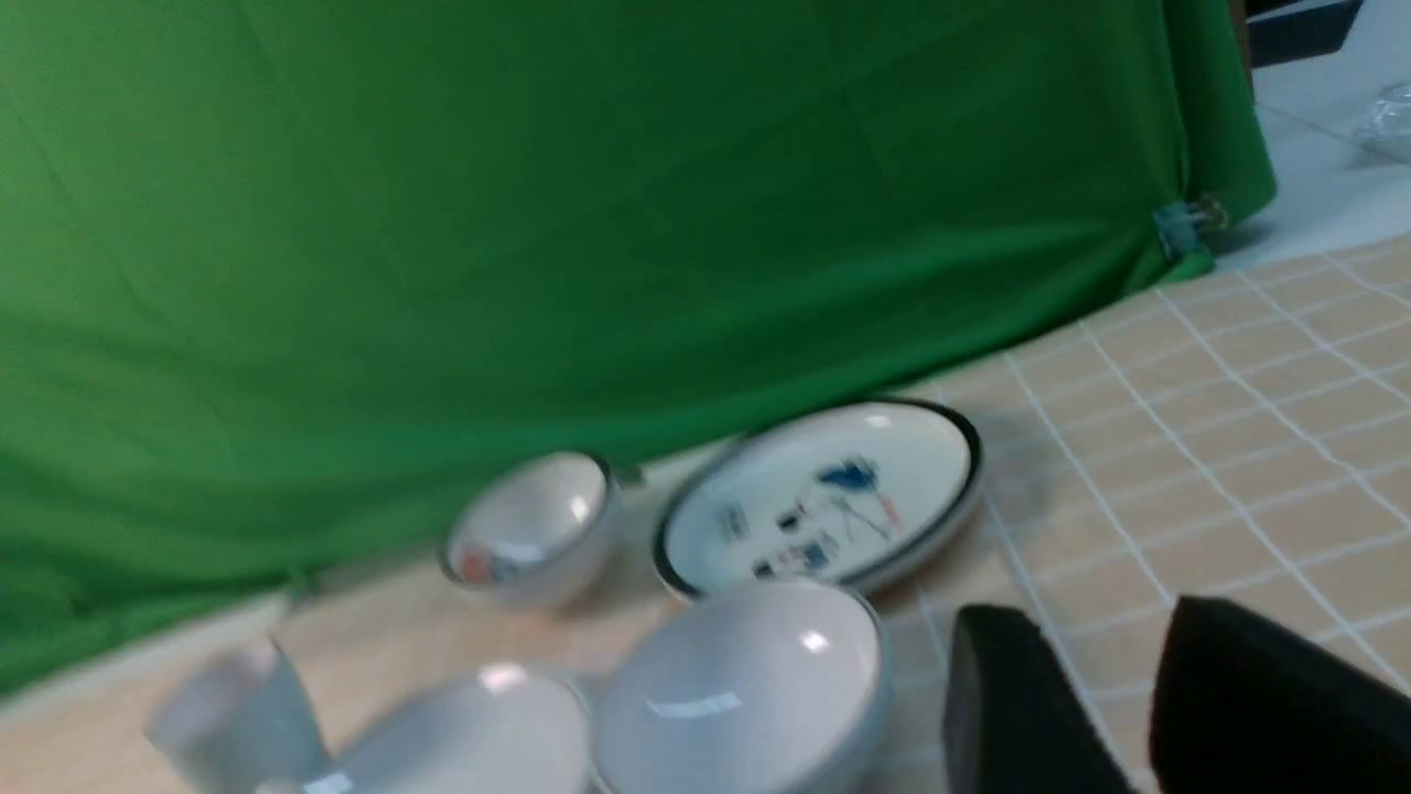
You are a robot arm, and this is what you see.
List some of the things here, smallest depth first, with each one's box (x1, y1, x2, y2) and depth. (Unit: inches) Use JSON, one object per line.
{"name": "white bowl", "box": [593, 579, 892, 794], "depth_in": 17.4}
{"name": "white cup", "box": [144, 637, 331, 794], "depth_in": 19.2}
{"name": "white plate", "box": [654, 399, 982, 599], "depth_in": 22.4}
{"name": "white bowl", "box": [440, 452, 624, 609], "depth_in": 24.5}
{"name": "green cloth", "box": [0, 0, 1273, 691], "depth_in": 27.8}

